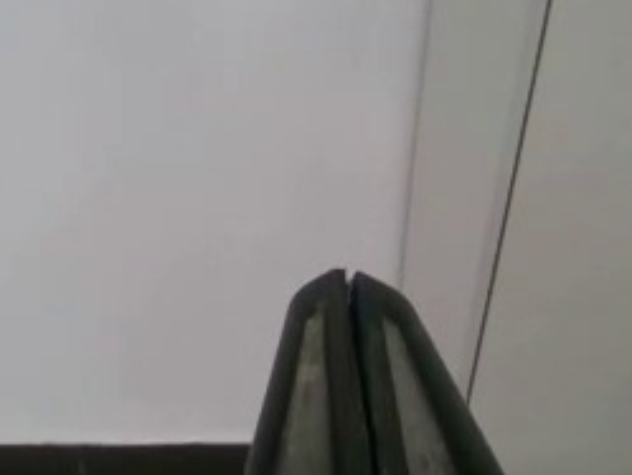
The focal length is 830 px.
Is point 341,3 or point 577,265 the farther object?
point 341,3

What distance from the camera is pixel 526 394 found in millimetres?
636

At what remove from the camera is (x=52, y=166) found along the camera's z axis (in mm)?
840

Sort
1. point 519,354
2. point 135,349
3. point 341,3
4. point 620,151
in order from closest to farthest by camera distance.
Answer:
point 620,151 < point 519,354 < point 341,3 < point 135,349

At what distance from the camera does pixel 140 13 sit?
0.766 metres

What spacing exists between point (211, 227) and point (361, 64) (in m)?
0.232

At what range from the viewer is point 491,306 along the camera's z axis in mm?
580

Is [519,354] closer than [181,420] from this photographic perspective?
Yes

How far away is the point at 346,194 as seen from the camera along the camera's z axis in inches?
34.47

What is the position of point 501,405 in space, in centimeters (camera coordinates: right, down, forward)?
(14.2, 13.1, 64.2)

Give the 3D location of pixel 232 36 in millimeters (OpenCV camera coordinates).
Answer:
(-80, -181, 783)

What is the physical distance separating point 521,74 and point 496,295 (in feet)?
0.518

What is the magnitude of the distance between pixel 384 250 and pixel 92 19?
37.7 cm

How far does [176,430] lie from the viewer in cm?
105.7

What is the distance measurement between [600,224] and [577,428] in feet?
0.653

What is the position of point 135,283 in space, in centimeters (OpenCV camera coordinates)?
(-20.6, 5.2, 92.5)

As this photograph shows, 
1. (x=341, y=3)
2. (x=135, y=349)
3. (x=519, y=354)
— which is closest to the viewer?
(x=519, y=354)

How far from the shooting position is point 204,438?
1.069 m

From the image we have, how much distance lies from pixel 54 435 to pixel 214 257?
0.359 m

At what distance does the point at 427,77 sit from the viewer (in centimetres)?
76.2

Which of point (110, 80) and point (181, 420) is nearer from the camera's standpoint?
point (110, 80)

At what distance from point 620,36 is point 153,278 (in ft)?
1.924

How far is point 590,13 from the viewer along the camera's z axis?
0.468 meters
